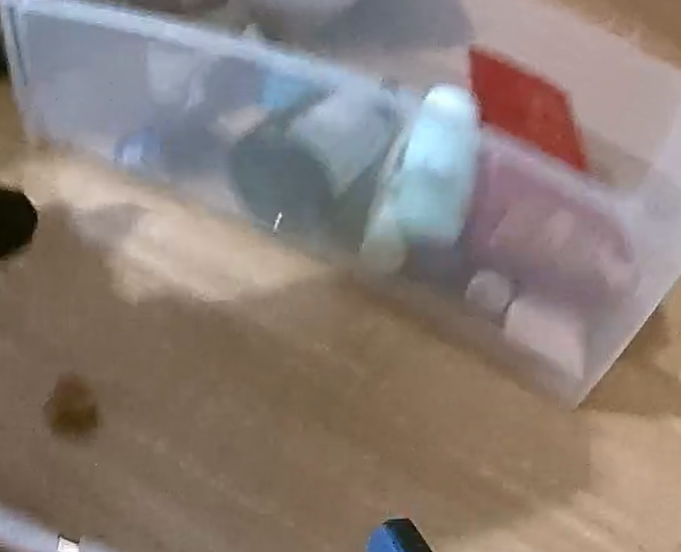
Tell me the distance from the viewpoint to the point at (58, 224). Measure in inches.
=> ~8.6 inches
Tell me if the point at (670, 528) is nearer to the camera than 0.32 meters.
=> Yes
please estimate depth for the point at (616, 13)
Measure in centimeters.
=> ~35.0 centimeters
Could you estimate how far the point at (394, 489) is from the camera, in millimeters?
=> ~162 millimeters
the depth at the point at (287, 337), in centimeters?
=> ~19.5 centimeters
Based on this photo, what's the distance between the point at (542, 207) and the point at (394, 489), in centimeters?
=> ~8.5 centimeters
